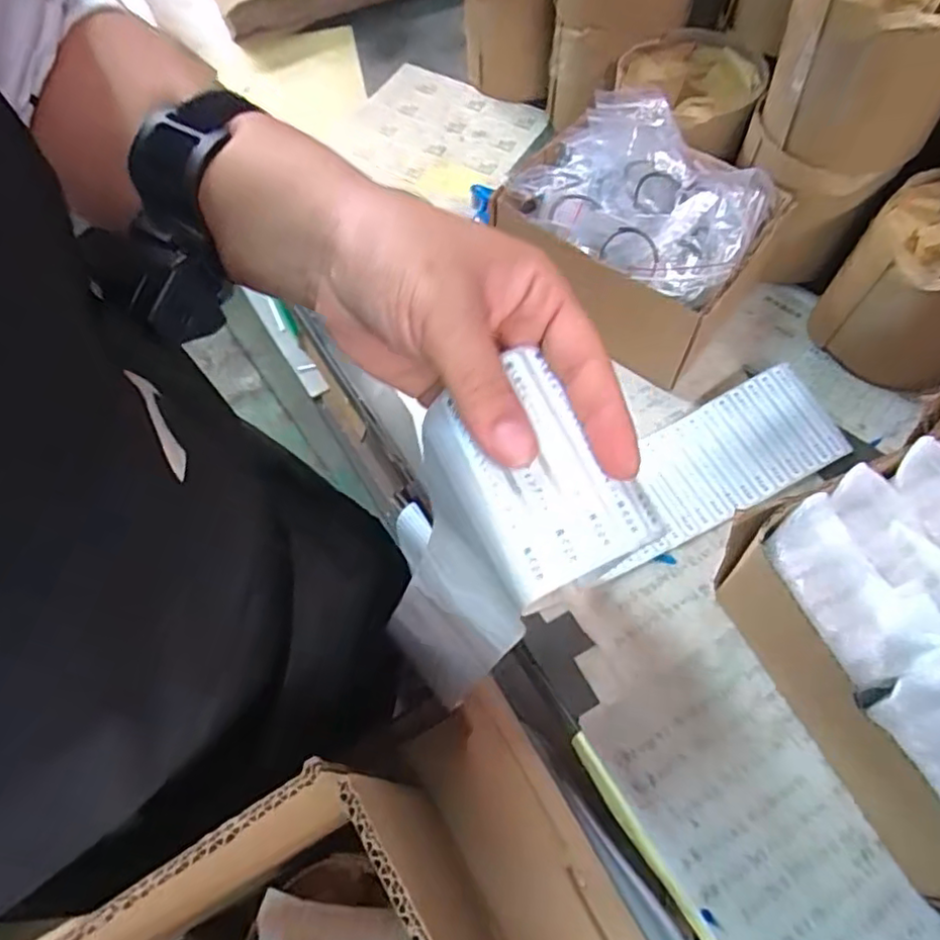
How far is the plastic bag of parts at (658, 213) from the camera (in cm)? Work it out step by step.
Edges: (550, 140), (732, 276)
Real size ≈ 16.6 cm
Apparent size = √((732 - 550)² + (276 - 140)²) = 227 px
Focal length ≈ 650 px
Distance from the camera = focal length · real size / apparent size = 650 · 16.6 / 227 = 47.5 cm
